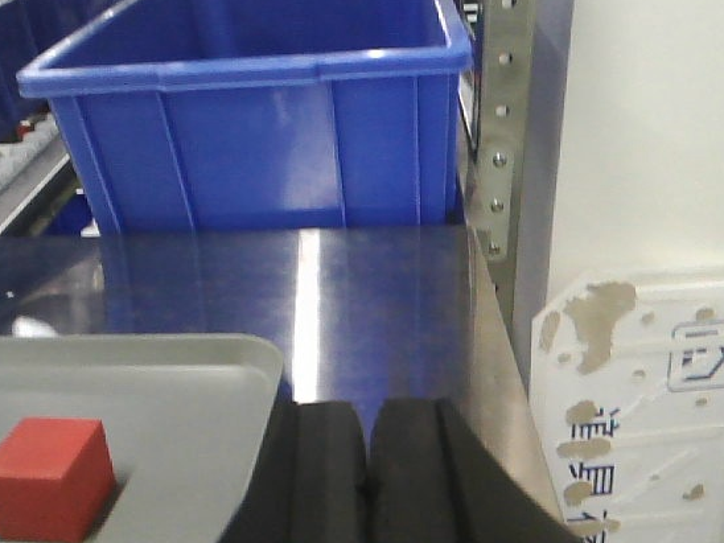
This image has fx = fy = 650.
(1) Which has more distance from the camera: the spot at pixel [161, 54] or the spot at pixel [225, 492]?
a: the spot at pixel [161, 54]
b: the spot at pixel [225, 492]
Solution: a
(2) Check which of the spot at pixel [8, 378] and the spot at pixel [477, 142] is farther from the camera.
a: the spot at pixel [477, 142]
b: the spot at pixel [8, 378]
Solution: a
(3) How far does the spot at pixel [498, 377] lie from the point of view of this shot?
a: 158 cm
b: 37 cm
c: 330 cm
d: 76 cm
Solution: b
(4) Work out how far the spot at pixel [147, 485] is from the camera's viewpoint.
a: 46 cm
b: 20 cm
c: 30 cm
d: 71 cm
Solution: c
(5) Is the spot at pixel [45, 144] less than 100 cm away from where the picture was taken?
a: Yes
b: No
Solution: a
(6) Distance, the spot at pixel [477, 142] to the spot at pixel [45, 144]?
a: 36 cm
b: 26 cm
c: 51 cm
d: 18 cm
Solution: c
